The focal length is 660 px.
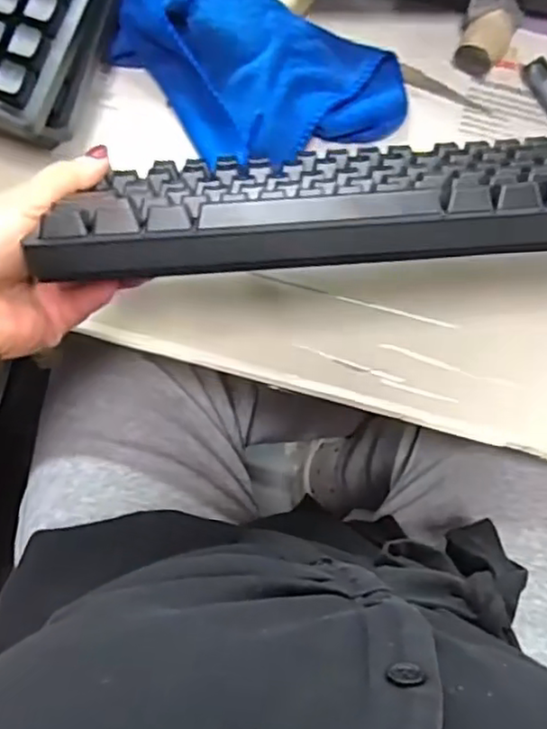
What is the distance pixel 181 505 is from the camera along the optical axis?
0.530 m

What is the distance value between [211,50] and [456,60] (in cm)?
17.7

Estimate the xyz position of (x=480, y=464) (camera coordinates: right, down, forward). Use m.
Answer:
(0.161, 0.078, 0.500)

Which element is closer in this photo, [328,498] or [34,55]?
[34,55]

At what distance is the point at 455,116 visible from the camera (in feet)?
1.591

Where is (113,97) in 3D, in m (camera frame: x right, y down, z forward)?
(-0.114, -0.189, 0.491)

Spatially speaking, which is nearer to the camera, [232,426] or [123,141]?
[123,141]

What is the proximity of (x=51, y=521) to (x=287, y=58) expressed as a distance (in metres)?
0.380

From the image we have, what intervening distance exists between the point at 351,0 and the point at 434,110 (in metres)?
0.103

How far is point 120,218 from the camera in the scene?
310mm

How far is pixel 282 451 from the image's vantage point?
1156 mm

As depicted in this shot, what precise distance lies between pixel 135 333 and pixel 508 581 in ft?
0.925

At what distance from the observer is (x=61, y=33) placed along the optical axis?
0.410 m

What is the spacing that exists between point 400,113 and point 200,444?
30.8cm

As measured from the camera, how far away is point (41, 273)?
12.50 inches

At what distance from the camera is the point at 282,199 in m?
0.322

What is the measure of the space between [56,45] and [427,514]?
41.0 cm

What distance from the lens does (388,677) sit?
0.652 feet

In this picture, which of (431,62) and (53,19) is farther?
(431,62)

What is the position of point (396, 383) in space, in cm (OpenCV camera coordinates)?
(8.5, 1.3, 45.0)

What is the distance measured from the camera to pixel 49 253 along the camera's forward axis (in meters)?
0.314

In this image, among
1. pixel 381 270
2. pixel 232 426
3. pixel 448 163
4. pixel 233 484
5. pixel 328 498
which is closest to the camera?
pixel 448 163

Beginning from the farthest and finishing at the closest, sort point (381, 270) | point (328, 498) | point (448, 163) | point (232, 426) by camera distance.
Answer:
1. point (328, 498)
2. point (232, 426)
3. point (381, 270)
4. point (448, 163)
